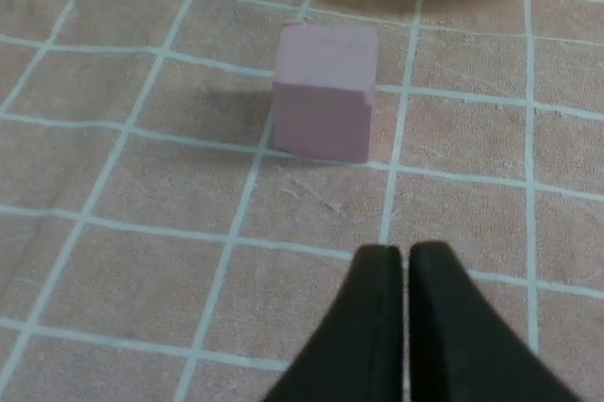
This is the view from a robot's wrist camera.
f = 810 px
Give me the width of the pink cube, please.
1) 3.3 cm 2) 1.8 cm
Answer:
1
